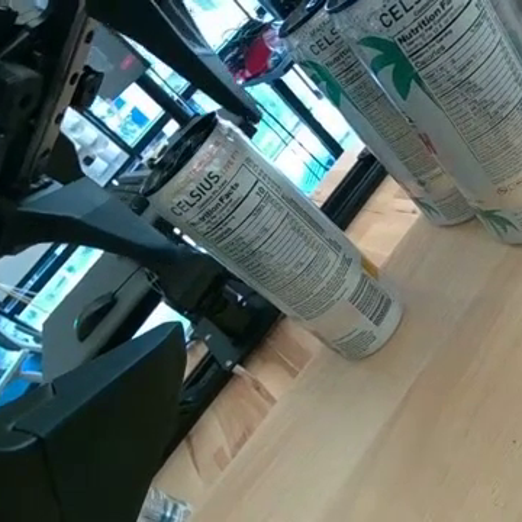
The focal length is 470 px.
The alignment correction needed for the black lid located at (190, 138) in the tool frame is 76 mm left and 32 mm up.
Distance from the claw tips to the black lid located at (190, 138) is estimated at 157 mm.
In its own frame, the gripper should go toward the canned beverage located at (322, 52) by 13 mm left and 71 mm up.
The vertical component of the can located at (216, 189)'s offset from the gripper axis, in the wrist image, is 11 mm up.
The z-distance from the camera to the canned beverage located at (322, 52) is 236 mm.
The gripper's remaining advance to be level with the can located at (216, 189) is 114 mm.
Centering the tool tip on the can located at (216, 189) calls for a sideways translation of 61 mm left.
